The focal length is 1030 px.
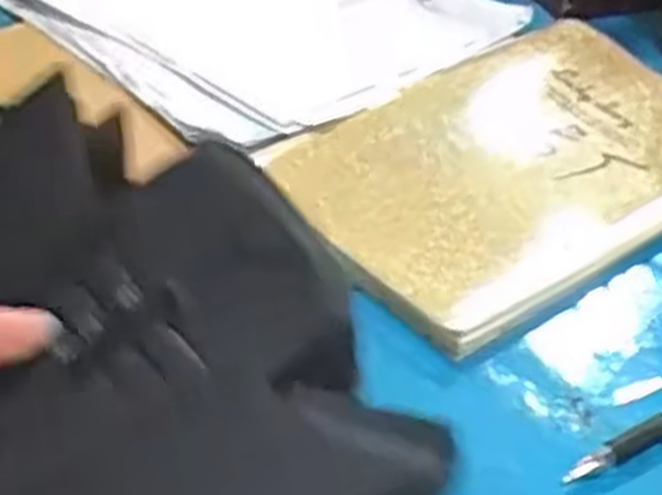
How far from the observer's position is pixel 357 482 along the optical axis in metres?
0.324

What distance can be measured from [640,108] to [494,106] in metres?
0.094

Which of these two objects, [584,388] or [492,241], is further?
[492,241]

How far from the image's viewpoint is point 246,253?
0.365 meters

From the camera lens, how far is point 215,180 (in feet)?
1.249

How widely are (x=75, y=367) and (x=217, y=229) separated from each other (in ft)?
0.223

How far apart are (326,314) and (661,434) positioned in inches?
6.13

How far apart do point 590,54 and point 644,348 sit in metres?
0.246

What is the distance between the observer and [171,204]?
0.379m

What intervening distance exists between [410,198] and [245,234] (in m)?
0.169

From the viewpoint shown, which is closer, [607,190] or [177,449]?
[177,449]

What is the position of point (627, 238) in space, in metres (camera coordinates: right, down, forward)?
(0.148, -0.005, 0.508)

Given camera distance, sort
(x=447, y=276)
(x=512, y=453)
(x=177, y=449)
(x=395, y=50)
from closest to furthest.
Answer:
(x=177, y=449) < (x=512, y=453) < (x=447, y=276) < (x=395, y=50)

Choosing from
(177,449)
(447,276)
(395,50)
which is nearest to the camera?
(177,449)

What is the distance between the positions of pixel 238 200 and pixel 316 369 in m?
0.068

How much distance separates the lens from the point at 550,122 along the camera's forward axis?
56.6 cm

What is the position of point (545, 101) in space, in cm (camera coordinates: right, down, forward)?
(12.1, -8.2, 57.6)

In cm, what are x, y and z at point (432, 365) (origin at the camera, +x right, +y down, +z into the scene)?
(4.4, 5.1, 44.5)

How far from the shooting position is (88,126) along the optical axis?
41.8 centimetres

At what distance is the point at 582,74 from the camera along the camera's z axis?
0.612 m

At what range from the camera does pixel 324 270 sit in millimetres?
367

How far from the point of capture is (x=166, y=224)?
0.374 meters

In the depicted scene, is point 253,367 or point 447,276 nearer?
point 253,367
